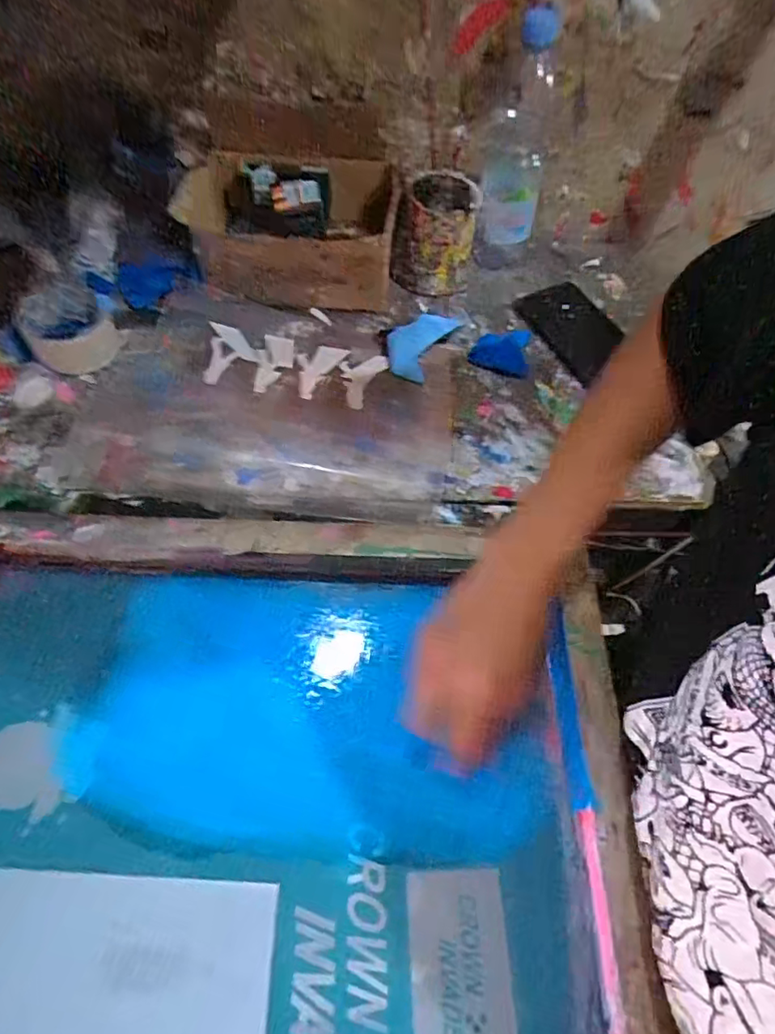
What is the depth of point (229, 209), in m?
0.536
